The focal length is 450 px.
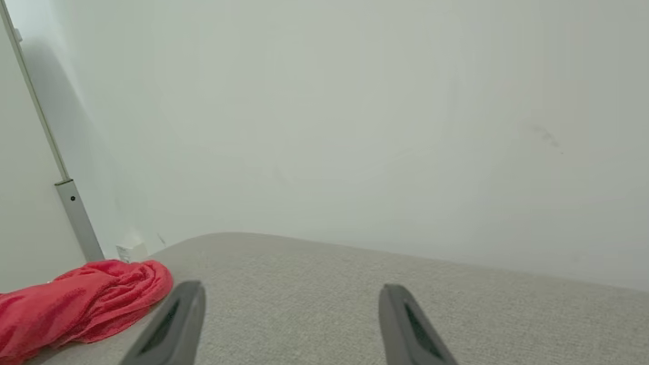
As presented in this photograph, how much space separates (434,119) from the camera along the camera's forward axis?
1.947 feet

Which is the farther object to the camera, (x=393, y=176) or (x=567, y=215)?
(x=393, y=176)

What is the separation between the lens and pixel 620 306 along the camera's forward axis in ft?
1.07

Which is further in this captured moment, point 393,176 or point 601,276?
point 393,176

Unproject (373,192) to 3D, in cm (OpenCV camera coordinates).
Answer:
(7.2, 1.6, 68.4)

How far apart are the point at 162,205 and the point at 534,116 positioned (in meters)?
0.82

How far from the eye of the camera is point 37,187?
998mm

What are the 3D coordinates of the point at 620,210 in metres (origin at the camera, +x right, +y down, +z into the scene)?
(0.323, 0.031, 0.503)

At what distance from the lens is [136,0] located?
2.797ft

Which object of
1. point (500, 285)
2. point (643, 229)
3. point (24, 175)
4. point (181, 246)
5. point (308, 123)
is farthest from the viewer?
point (24, 175)

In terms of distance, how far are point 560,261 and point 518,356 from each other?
0.33 meters

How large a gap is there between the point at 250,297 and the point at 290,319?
6.3cm

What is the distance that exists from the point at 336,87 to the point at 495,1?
233 millimetres

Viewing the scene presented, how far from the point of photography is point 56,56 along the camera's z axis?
109.3 centimetres

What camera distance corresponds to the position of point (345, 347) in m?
0.30

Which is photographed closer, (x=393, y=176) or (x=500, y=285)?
(x=500, y=285)

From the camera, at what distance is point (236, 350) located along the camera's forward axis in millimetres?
312

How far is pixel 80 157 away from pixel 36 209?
241mm

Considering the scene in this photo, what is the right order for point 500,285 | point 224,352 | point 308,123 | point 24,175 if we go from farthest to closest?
1. point 24,175
2. point 308,123
3. point 500,285
4. point 224,352

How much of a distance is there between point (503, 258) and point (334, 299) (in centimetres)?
32.1

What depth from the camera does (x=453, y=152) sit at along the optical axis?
0.59 m

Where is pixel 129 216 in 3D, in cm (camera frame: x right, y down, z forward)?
(-52.1, 9.1, 115.7)

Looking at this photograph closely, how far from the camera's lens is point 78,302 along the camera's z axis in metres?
0.36
